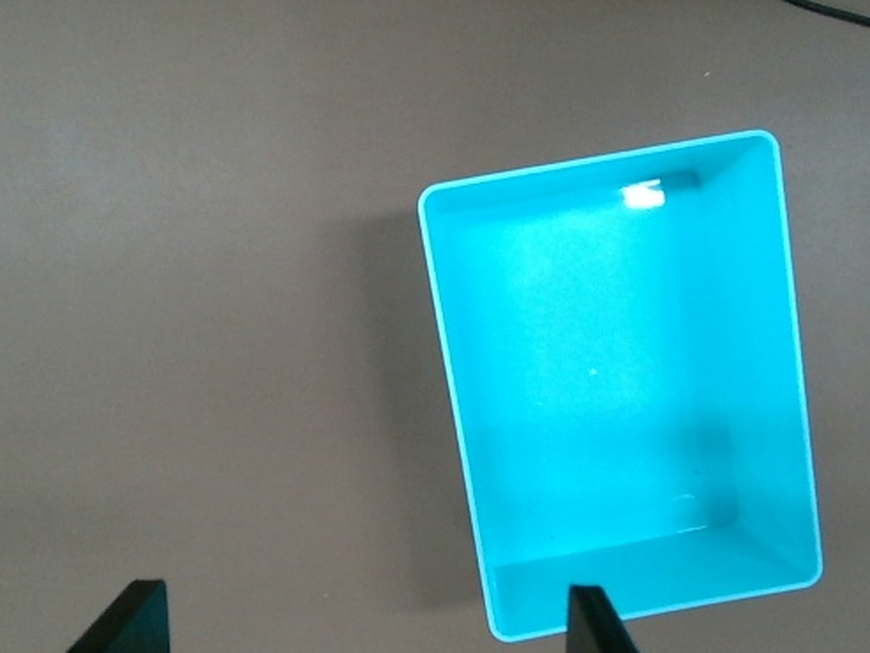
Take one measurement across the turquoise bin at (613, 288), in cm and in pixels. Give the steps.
Physical size ≈ 25.4 cm
Edges: (453, 416), (799, 357)
Apparent size = √((799 - 453)² + (416 - 357)²) = 351 px
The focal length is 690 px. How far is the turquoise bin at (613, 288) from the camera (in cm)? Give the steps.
Depth = focal length · physical size / apparent size = 690 · 25.4 / 351 = 49.9 cm
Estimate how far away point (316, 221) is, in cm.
54.1
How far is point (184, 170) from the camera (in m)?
0.533
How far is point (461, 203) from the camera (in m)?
0.507
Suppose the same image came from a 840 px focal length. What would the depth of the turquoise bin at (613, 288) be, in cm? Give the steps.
Depth = focal length · physical size / apparent size = 840 · 25.4 / 351 = 60.8 cm
